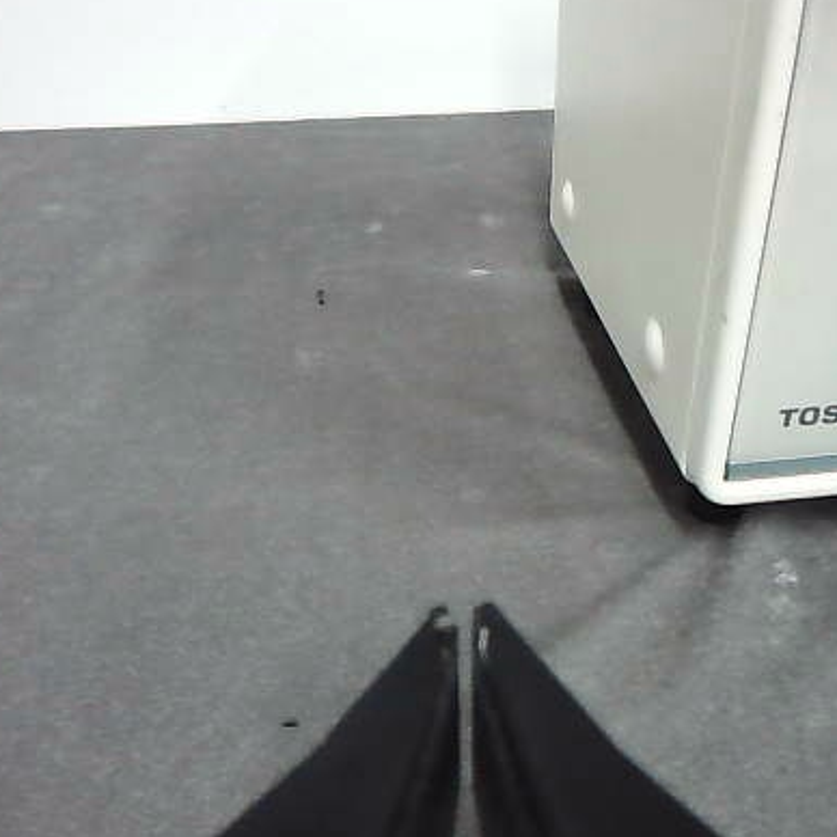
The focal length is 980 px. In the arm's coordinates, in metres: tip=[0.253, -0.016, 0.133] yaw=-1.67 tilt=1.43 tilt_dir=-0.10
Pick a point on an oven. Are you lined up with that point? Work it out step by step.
Oven: at (775, 206)
Going straight down, the gripper lands: below the picture
Gap right in the picture: about 0.075 m
Gap up in the picture: about 0.126 m
Picture right, in the arm's axes = (cos(yaw), sin(yaw)) = (cos(-1.67), sin(-1.67)) = (-0.099, -0.995)
Picture up, in the arm's axes = (-sin(yaw), cos(yaw)) = (0.995, -0.099)
Move = gap right * picture right + gap up * picture up = 0.075 * (-0.099, -0.995) + 0.126 * (0.995, -0.099) = (0.118, -0.087) m
Goal = tip + move = (0.253, -0.016) + (0.118, -0.087) = (0.371, -0.103) m
Length of the move = sqrt(0.118^2 + (-0.087)^2) = 0.147 m
Lined up (within 0.02 m)? 0.147 >= 0.02, so no
